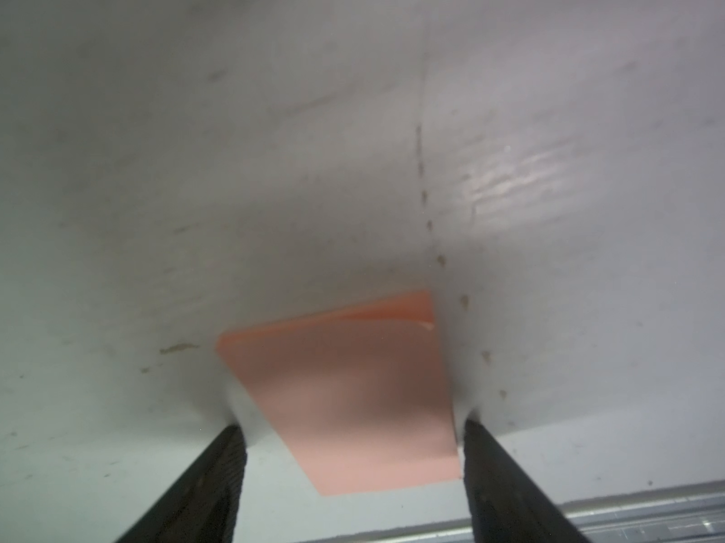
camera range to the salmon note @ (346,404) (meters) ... 0.085
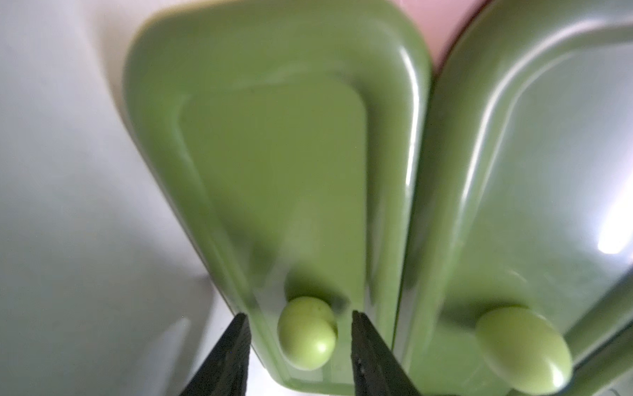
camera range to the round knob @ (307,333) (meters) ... 0.084
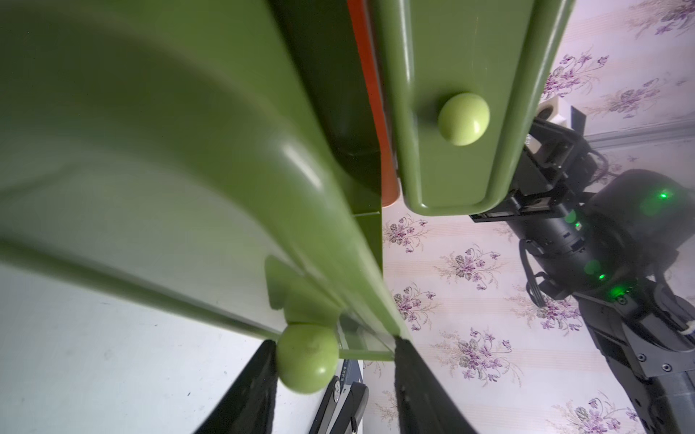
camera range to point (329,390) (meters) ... 0.391
